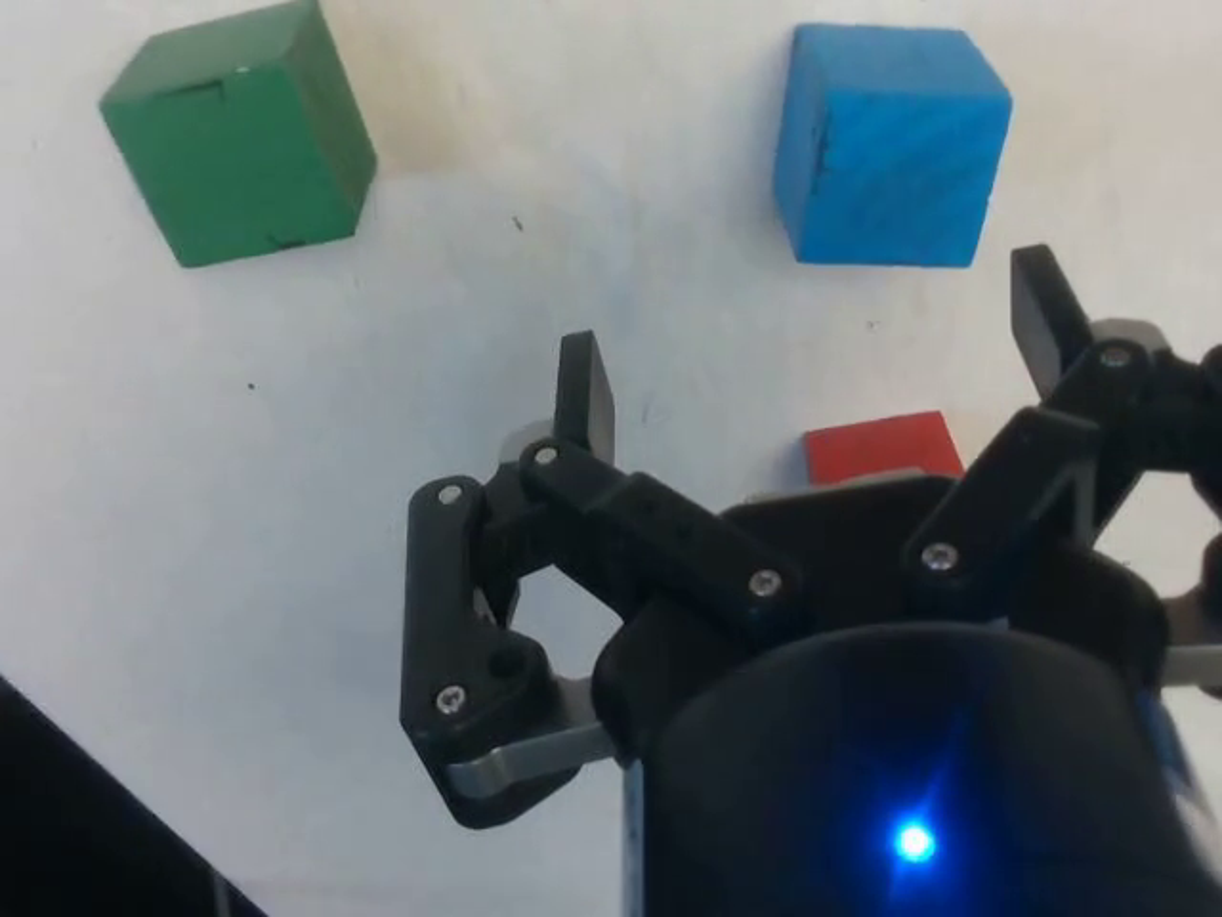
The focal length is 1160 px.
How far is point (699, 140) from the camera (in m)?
0.351
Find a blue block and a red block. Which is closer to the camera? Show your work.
Blue block: at (890, 144), depth ~ 29.9 cm
Red block: at (883, 447), depth ~ 40.7 cm
Depths: 29.9 < 40.7
Closer: blue block
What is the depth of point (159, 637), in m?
0.483
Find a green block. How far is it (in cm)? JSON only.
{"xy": [237, 132], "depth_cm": 29.6}
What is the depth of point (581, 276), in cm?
37.9
